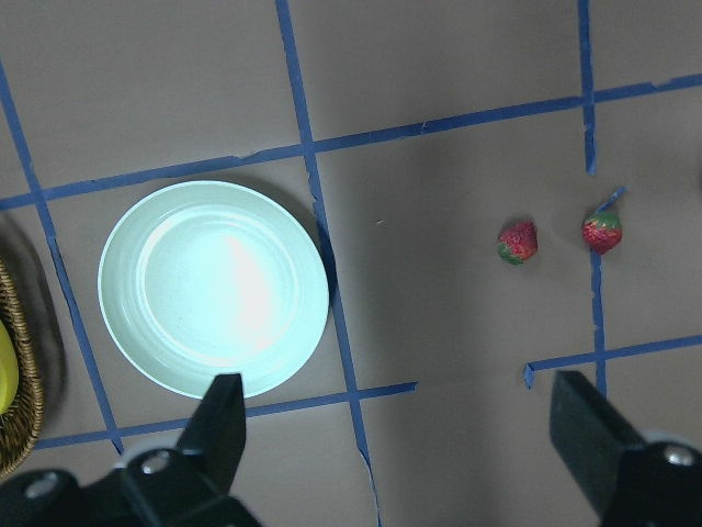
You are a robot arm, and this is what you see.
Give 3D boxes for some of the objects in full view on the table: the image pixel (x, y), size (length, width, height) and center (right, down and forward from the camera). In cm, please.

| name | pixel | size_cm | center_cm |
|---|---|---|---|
| red strawberry | [518, 243] | [3.2, 3.0, 3.0] | [14.3, -1.9, 44.1] |
| red strawberry | [602, 232] | [3.2, 2.9, 2.8] | [21.5, -3.0, 43.9] |

